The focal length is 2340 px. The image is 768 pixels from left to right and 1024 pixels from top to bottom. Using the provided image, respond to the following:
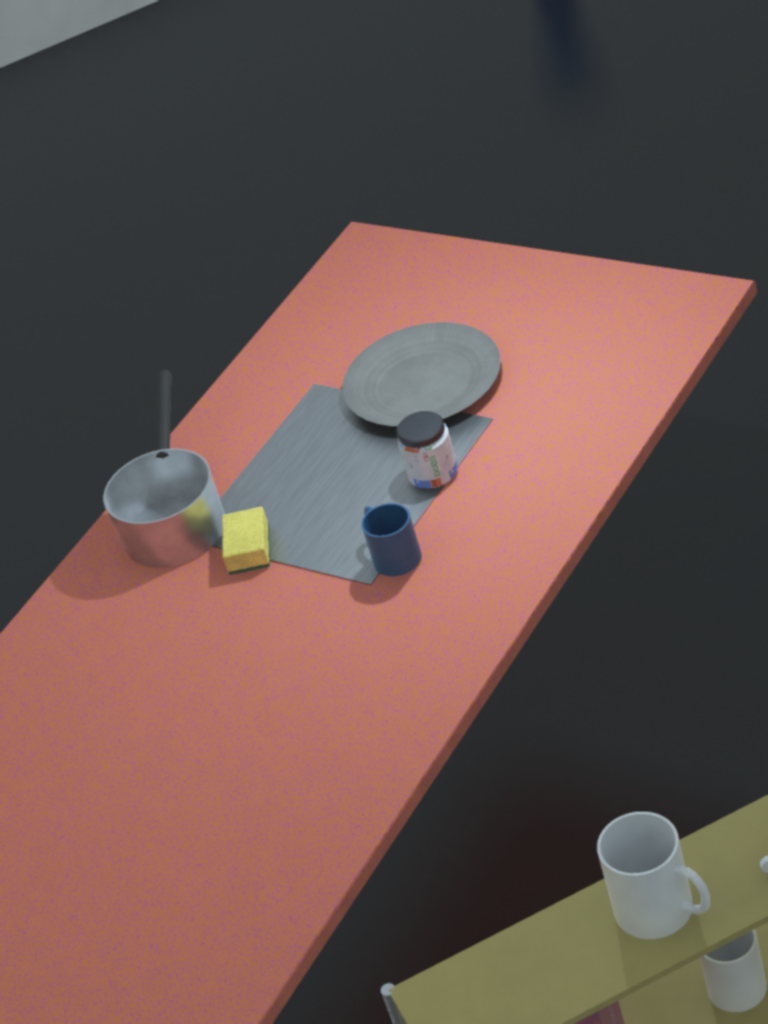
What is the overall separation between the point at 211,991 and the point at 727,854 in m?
0.70

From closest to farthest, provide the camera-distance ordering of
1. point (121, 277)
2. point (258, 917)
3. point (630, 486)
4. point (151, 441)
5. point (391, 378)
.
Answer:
point (258, 917), point (391, 378), point (630, 486), point (151, 441), point (121, 277)

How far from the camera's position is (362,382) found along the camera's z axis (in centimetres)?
378.6

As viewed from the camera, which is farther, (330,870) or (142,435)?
(142,435)

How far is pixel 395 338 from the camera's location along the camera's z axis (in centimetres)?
384.2

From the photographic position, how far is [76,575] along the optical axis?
361.6cm

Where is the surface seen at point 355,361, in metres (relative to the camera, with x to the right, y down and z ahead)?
(-0.046, -0.245, 3.815)

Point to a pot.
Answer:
[165, 499]

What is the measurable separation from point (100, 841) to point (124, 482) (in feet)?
2.20

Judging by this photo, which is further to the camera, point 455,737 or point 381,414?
point 381,414

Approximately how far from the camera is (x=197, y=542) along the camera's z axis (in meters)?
3.56

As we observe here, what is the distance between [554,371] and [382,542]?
0.50 m

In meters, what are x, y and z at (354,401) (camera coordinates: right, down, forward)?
(-0.047, -0.177, 3.743)

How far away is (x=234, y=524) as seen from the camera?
3.55 meters

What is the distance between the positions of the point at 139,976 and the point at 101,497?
2.08 meters

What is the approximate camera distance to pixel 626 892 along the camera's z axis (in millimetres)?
2563

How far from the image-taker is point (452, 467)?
11.685 feet

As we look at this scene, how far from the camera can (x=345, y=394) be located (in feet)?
12.32

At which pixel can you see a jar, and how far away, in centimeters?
[426, 449], 351.6 centimeters
